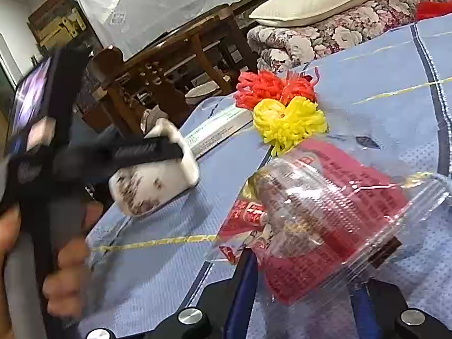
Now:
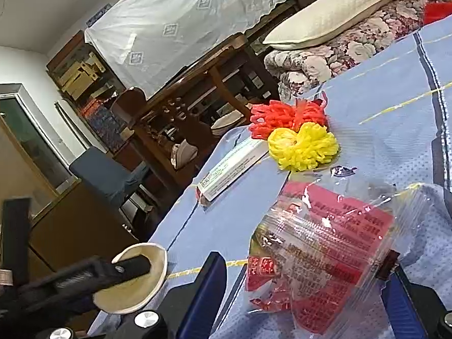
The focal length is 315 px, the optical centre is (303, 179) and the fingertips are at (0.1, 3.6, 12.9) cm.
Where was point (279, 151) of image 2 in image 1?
[265, 122]
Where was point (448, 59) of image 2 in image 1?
[449, 55]
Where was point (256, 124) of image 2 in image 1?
[242, 92]
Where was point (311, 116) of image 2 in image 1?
[300, 91]
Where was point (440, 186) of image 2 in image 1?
[447, 178]
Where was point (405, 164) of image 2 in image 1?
[411, 151]
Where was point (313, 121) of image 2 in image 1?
[303, 96]
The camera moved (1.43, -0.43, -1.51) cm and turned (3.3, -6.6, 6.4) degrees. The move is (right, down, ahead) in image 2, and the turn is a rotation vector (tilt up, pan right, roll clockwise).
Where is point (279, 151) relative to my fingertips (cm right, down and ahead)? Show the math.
In image 1: (265, 122)
Lens distortion: small
Without the rotation = (265, 122) rotated by (-3.3, 6.6, -6.4) degrees = (297, 143)
Shift in x = 297 − 279 = 18 px
Pixels from centre = 297 − 303 = -6 px
Depth = (focal length × move right − pixels from centre × move ahead) ÷ shift = (315 × 1.43 − (-6) × (-1.51)) ÷ 18 = (450.45 − 9.06) ÷ 18 = 441.39 ÷ 18 = 24.5 cm
Right of the camera = (x − centre x) × depth ÷ focal length = (279 − 303) × 24.5 ÷ 315 = -1.9 cm
Down from the camera = (y − centre y) × depth ÷ focal length = (151 − 179) × 24.5 ÷ 315 = -2.2 cm
Offset = (right, down, depth) − fingertips = (-1.9, -2.2, 24.5) − (0.1, 3.6, 12.9) = (-2.0, -5.8, 11.6) cm
Would closing now pinch that exact spot? no
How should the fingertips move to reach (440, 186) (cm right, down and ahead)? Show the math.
In image 1: (447, 178)
Lens distortion: significant, but it mostly cancels in the depth
Without the rotation = (447, 178) rotated by (-3.3, 6.6, -6.4) degrees = (493, 177)
Shift in x = 493 − 440 = 53 px
Pixels from centre = 493 − 303 = 190 px
Depth = (focal length × move right − pixels from centre × move ahead) ÷ shift = (315 × 1.43 − 190 × (-1.51)) ÷ 53 = (450.45 − (-286.9)) ÷ 53 = 737.35 ÷ 53 = 13.9 cm
Right of the camera ≈ 6.4 cm
Down from the camera ≈ 0.3 cm
Offset = (right, down, depth) − fingertips = (6.4, 0.3, 13.9) − (0.1, 3.6, 12.9) = (6.3, -3.3, 1.0) cm
Would closing now pinch that exact spot? no
